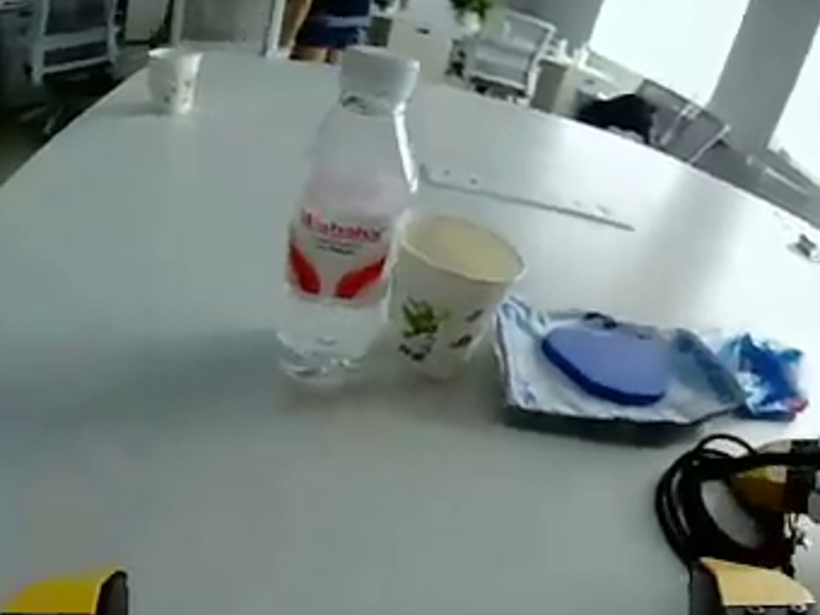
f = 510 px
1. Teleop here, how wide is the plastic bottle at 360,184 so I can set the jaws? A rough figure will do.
0.04 m
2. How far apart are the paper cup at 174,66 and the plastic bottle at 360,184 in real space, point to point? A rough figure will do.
0.50 m
